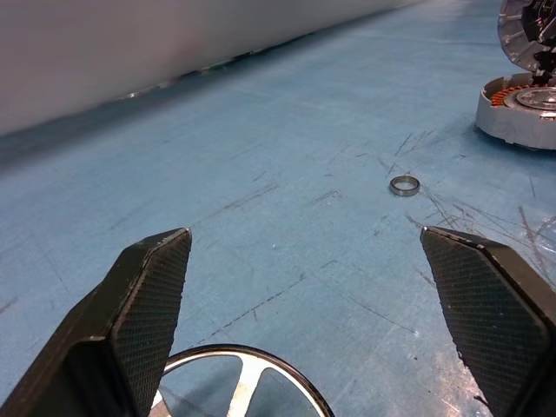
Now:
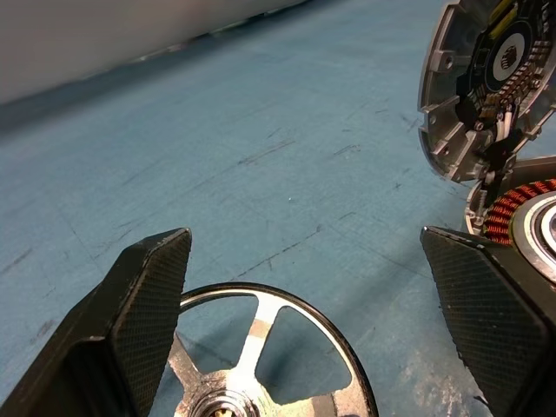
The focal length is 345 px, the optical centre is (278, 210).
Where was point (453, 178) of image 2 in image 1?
hidden
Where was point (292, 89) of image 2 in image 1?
[277, 131]
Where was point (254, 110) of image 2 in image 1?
[240, 152]
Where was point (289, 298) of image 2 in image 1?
[272, 360]
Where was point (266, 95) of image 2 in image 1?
[251, 136]
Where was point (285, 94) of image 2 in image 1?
[270, 136]
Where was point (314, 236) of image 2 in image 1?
[298, 285]
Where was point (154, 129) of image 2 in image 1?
[142, 169]
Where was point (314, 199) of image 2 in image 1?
[297, 246]
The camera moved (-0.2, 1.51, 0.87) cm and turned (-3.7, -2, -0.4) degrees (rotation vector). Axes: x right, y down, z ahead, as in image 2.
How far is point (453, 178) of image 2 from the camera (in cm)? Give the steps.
In image 1: hidden, so can't triangulate
Depth ≈ 13.1 cm
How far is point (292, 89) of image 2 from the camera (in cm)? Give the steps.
In image 1: (277, 131)
Lens distortion: small
Without the rotation = (277, 131) rotated by (3.7, 2, 0.4) degrees = (290, 107)
Parallax in y = 107 - 89 = 18 px
Pixels from centre = 107 - 210 = -103 px
Depth = (focal length × move down - pixels from centre × move ahead) / parallax = (345 × 1.51 - (-103) × 0.87) / 18 = (520.95 - (-89.61)) / 18 = 610.56 / 18 = 33.9 cm
